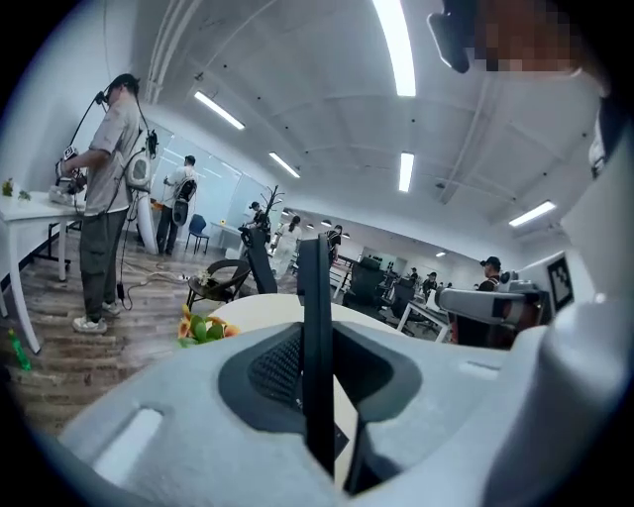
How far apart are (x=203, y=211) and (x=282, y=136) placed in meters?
2.939

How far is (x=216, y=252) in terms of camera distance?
357.0 centimetres

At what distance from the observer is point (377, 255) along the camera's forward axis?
204.97 inches

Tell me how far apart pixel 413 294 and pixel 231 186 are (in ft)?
17.676

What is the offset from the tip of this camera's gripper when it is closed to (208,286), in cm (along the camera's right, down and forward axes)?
(-94.2, 26.6, 100.8)

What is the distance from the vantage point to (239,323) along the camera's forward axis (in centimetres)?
41.2

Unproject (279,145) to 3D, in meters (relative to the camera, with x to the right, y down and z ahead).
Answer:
(-1.096, -3.172, 3.910)

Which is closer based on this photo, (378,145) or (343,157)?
(378,145)

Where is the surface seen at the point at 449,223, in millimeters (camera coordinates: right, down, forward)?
(3705, -746, 3334)

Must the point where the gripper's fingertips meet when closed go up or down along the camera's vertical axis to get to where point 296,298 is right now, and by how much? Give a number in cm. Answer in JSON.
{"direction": "down", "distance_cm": 21.3}

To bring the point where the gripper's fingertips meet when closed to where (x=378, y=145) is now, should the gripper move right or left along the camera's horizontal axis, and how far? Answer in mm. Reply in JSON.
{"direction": "right", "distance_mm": 1436}

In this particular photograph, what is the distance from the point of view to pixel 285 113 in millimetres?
2775

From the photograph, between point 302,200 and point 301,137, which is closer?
point 301,137

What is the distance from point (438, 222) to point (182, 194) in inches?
232.50

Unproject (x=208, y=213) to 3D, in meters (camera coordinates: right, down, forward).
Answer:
(-2.935, -1.001, 3.513)

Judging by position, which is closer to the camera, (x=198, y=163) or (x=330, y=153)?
(x=198, y=163)

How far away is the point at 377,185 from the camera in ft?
13.976

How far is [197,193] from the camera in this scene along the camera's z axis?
309.8 cm

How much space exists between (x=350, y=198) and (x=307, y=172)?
2090mm

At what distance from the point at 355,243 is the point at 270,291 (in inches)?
190.29

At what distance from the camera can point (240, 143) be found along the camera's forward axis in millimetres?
3499

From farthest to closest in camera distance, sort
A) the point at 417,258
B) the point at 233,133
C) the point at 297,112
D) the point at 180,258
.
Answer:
the point at 417,258, the point at 233,133, the point at 297,112, the point at 180,258

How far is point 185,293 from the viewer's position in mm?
1439

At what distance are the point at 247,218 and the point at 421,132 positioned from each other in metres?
5.101

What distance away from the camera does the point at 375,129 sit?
248.1cm

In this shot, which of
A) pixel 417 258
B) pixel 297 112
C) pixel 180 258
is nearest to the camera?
pixel 180 258

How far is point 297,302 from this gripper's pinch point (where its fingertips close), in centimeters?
68.3
